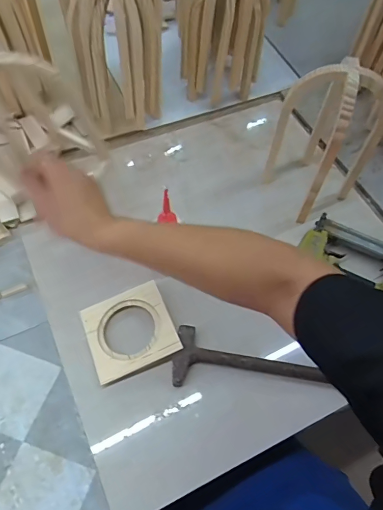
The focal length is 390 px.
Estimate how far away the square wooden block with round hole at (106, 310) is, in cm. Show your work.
Edges: (89, 350), (170, 315)
Real size ≈ 13.1 cm
Size in pixels = √((170 - 89)² + (350 - 315)²) = 88 px
Depth = focal length × real size / size in pixels = 390 × 13.1 / 88 = 58.1 cm
